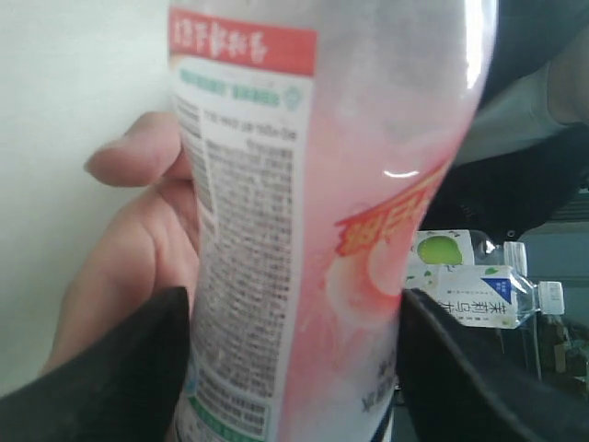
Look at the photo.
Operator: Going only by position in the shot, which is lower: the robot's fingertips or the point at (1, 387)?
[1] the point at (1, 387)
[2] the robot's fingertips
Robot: 1
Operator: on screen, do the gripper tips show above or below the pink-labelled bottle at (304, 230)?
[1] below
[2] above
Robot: 1
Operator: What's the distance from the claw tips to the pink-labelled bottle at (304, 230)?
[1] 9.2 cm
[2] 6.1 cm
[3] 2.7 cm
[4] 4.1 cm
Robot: 4
